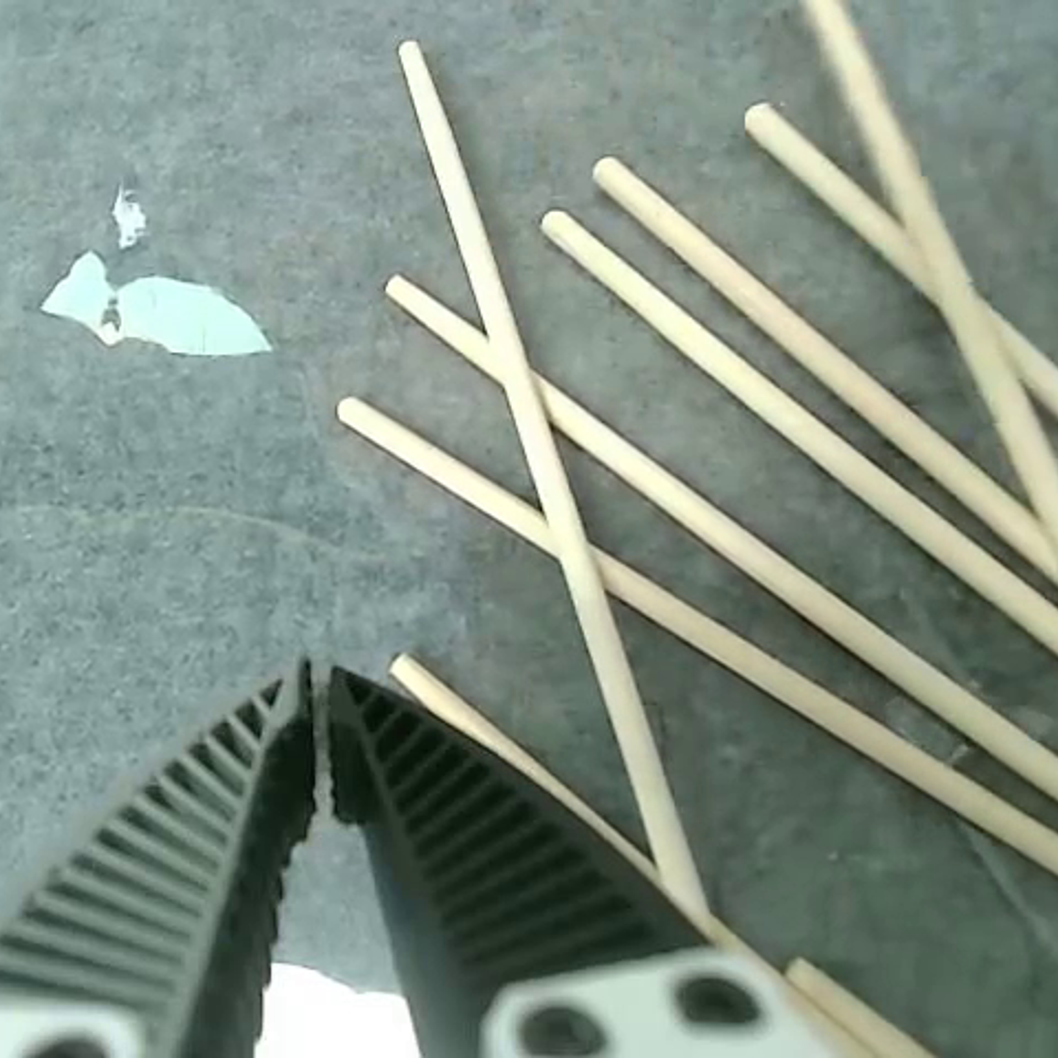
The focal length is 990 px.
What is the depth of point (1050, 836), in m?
0.146
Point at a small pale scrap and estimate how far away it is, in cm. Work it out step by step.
Pixel: (184, 318)
Opposite edges: (151, 343), (170, 278)
Size in pixels = sqrt((170 - 151)^2 + (343 - 278)^2) = 68 px
Real size ≈ 1.4 cm
Depth = focal length * real size / size in pixels = 990 * 1.4 / 68 = 20.4 cm
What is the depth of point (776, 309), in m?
0.170
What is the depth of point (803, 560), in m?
0.164
